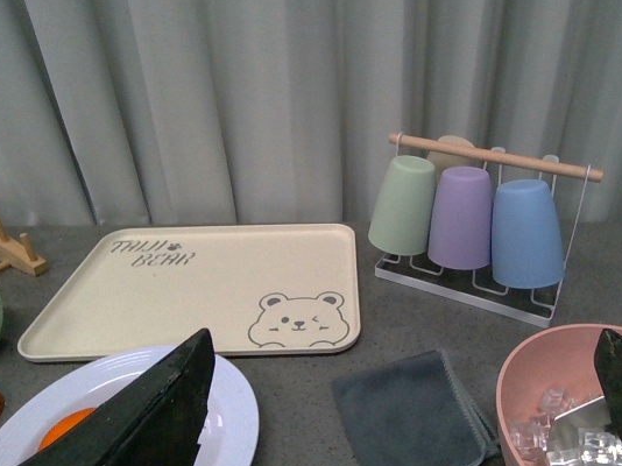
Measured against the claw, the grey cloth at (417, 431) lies right.
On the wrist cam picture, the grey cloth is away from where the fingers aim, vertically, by 289 mm down.
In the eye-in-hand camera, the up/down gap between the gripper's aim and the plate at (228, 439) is 271 mm down.
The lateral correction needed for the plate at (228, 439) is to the left.
